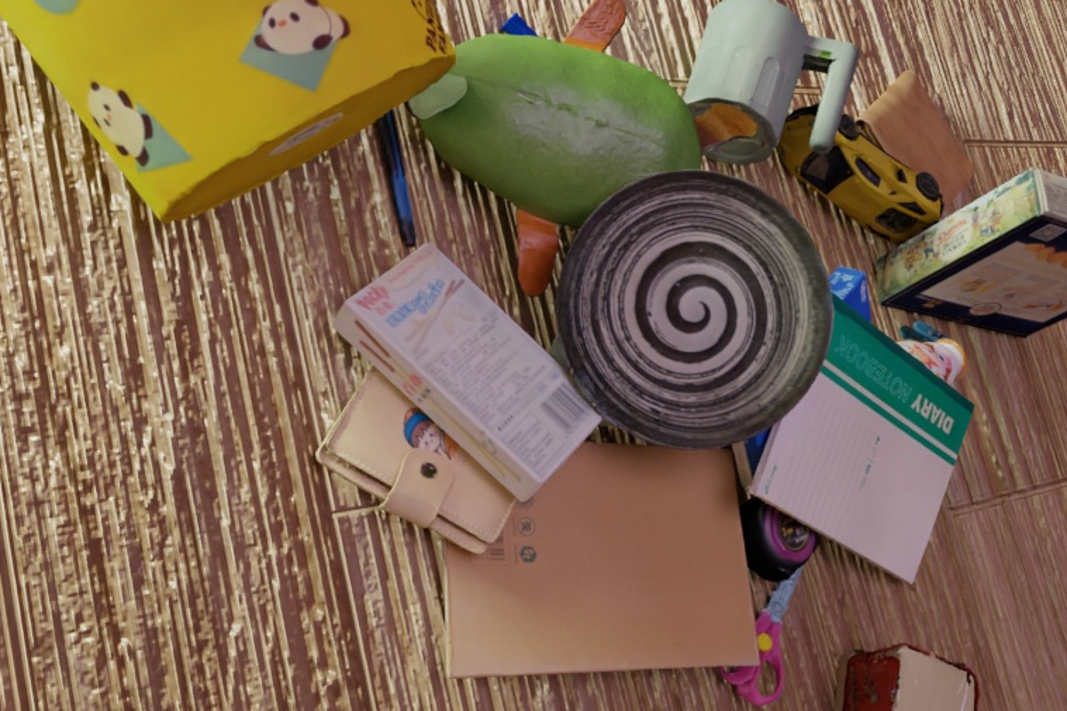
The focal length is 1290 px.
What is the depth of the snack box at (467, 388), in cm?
78.1
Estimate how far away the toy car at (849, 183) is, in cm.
104.5
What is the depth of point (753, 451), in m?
0.892
